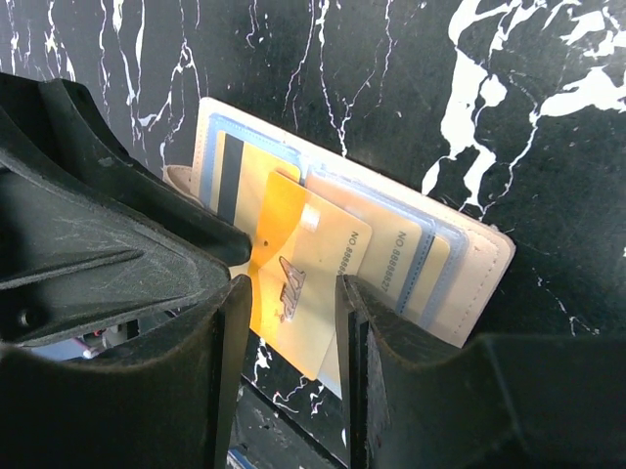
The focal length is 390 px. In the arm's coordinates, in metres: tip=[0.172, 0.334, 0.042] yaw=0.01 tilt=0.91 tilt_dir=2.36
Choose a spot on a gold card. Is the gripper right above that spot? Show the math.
Gold card: pixel (309, 243)
Going straight down, the gripper lands at: (323, 268)
Offset right in the image ≈ -0.007 m
Offset up in the image ≈ 0.010 m
Image right, in the arm's axes = (cos(yaw), sin(yaw)) = (cos(0.01), sin(0.01)) = (1.000, 0.010)
Image up, in the arm's axes = (-sin(yaw), cos(yaw)) = (-0.010, 1.000)
Move = offset right · image right + offset up · image up = -0.007 · (1.000, 0.010) + 0.010 · (-0.010, 1.000) = (-0.007, 0.010) m
Goal = tip + move = (0.172, 0.334) + (-0.007, 0.010) = (0.165, 0.344) m
Length of the move = √((-0.007)² + 0.010²) = 0.012 m
Lined up (within 0.02 m)? 0.012 < 0.02, so yes
